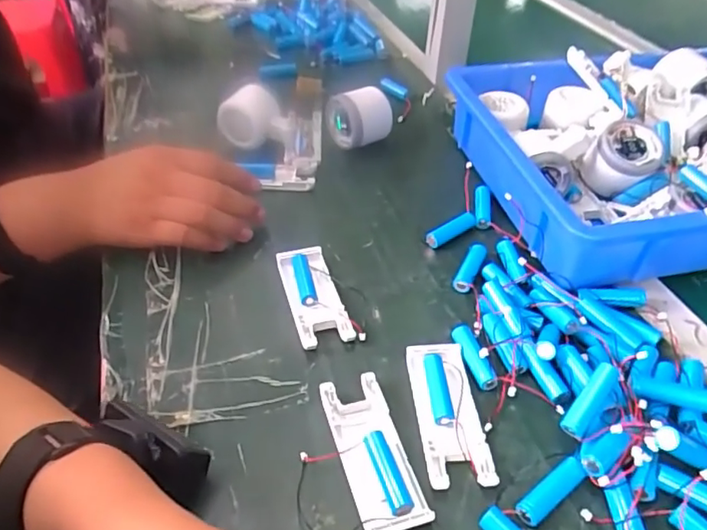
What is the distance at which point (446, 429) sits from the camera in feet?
1.188

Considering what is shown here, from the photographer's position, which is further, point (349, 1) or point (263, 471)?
point (349, 1)

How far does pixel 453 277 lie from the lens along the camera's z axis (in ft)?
1.543

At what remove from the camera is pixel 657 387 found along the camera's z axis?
1.218 feet

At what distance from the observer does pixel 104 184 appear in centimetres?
46.8

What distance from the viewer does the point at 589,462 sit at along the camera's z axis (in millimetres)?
331

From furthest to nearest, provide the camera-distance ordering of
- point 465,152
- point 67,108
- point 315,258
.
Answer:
point 67,108 → point 465,152 → point 315,258

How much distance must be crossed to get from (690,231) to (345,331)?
10.28 inches

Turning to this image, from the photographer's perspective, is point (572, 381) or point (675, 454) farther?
point (572, 381)

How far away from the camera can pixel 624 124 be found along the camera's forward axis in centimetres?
52.3

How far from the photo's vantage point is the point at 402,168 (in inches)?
23.16

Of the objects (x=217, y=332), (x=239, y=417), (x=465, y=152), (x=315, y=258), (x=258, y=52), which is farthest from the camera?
(x=258, y=52)

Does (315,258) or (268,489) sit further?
(315,258)

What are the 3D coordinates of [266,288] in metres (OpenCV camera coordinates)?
(-0.072, 0.019, 0.463)

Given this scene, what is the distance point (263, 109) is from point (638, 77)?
390 millimetres

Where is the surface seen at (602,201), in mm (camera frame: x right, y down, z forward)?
(227, -58, 515)

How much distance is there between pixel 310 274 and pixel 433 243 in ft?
0.376

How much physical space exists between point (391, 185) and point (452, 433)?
284mm

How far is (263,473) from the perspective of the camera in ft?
1.128

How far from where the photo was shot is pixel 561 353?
389mm

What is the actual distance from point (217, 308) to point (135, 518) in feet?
0.721

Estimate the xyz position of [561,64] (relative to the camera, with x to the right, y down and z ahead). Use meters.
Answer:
(0.215, -0.207, 0.584)

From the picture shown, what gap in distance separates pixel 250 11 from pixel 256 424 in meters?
0.745
